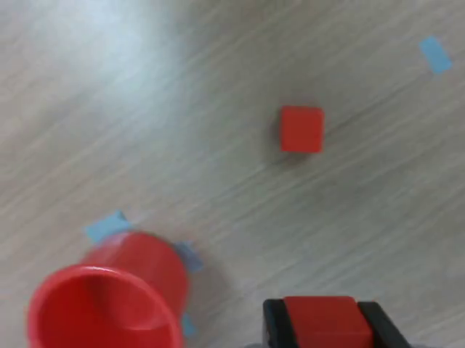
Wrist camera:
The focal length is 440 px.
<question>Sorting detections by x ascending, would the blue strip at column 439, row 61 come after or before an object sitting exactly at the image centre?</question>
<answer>After.</answer>
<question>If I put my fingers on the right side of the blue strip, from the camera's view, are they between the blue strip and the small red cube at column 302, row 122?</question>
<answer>No.</answer>
